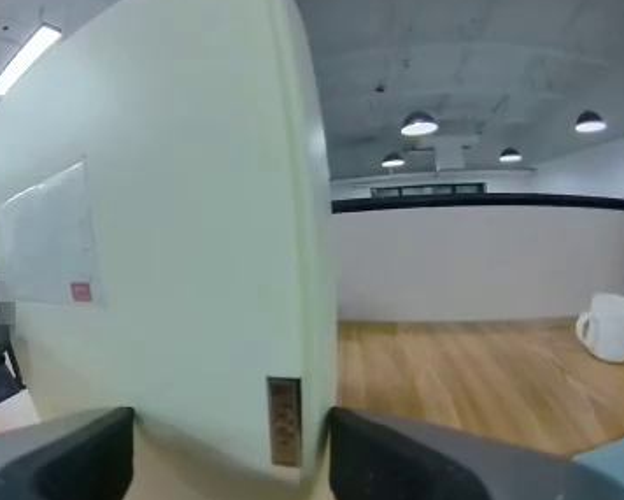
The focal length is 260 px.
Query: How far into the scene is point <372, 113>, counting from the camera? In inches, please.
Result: approx. 192.2 in
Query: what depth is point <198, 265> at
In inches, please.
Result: approx. 2.6 in
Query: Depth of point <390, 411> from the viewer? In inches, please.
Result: approx. 11.3 in
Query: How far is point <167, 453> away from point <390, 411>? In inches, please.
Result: approx. 11.1 in
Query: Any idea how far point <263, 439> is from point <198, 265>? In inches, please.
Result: approx. 2.3 in
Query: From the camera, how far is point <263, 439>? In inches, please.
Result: approx. 2.8 in
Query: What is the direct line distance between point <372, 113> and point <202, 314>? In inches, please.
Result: approx. 220.0 in
